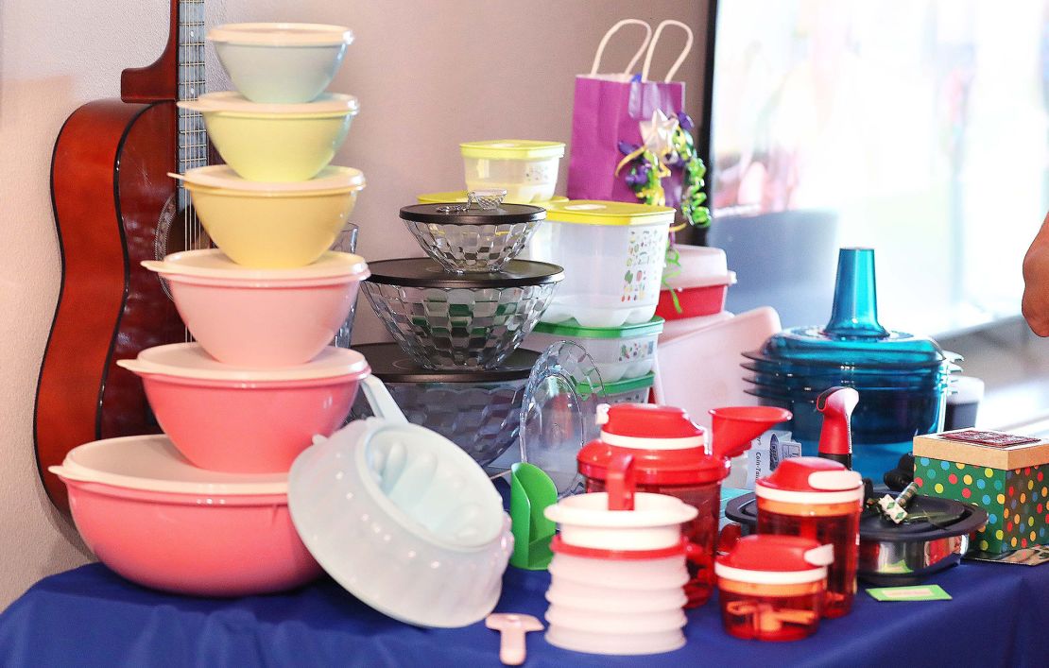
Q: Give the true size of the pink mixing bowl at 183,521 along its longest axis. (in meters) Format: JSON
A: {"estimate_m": 0.31}
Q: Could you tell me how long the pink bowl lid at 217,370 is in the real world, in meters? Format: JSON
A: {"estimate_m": 0.29}
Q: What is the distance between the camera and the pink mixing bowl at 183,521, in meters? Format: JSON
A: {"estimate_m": 2.10}
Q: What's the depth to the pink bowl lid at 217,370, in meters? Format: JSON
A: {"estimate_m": 2.14}
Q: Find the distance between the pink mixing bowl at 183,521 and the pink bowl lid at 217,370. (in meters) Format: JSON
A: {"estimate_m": 0.17}
